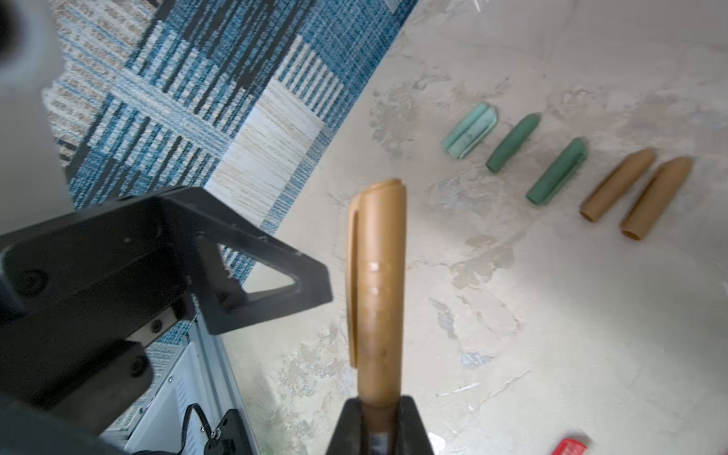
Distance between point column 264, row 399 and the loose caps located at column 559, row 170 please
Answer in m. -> 0.400 m
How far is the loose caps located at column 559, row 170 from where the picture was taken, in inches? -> 9.7 in
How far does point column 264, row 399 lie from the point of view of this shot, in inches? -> 15.3 in
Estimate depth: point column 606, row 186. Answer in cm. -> 22.2 cm
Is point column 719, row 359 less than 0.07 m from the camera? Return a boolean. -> false
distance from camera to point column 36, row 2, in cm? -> 9.6 cm
